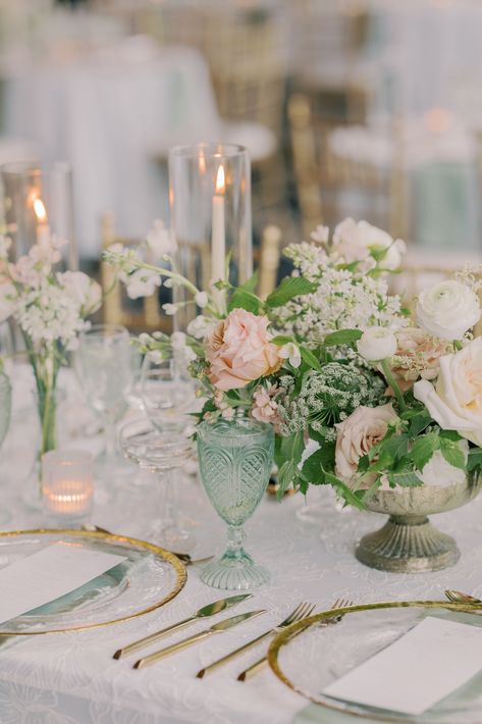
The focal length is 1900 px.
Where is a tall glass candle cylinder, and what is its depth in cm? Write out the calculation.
Pixel: (210, 217)
Edges: (185, 325), (210, 144)
Size in pixels = sqrt((210 - 185)^2 + (325 - 144)^2) = 183 px
Actual size ≈ 20.4 cm
Distance = focal length * actual size / size in pixels = 1900 * 20.4 / 183 = 211.8 cm
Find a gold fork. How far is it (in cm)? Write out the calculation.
Pixel: (254, 641)
Edges: (197, 676), (314, 604)
Size in pixels = sqrt((314 - 197)^2 + (676 - 604)^2) = 137 px
Actual size ≈ 13.0 cm
Distance = focal length * actual size / size in pixels = 1900 * 13.0 / 137 = 180.3 cm
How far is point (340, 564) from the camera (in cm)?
191.7
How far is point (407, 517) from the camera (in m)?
1.905
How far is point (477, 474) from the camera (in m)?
1.856
